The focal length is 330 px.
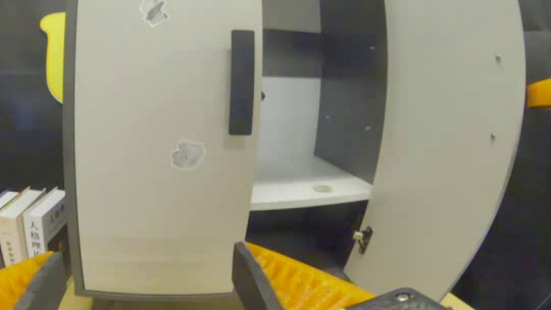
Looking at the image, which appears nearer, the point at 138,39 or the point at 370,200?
the point at 138,39

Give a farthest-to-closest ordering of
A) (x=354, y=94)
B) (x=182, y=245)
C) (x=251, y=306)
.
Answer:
(x=354, y=94), (x=182, y=245), (x=251, y=306)

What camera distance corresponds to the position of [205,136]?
0.449 meters

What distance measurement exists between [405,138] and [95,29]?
1.691 ft

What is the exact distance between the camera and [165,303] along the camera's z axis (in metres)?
0.664

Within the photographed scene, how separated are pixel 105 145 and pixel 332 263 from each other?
21.76 inches

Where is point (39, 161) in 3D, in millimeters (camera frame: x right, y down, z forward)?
(-682, 50, 781)

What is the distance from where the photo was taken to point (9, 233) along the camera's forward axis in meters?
0.430

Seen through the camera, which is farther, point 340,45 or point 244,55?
point 340,45

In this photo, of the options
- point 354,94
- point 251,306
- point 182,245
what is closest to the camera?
point 251,306

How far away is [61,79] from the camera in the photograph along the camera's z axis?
74.0 centimetres

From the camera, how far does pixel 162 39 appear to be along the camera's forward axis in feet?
1.279

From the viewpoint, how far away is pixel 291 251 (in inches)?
28.91

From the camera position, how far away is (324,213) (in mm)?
779

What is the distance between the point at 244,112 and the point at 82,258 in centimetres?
37.3

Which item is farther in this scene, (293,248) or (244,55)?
(293,248)

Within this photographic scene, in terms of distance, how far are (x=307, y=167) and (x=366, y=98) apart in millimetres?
221

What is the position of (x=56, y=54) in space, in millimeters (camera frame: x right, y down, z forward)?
(-601, -313, 717)

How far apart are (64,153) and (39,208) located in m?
0.206

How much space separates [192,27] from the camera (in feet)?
1.309

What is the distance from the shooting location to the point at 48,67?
0.718 meters

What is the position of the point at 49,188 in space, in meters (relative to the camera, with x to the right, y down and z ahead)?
(-0.663, 0.145, 0.816)

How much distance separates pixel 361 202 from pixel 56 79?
0.861 m
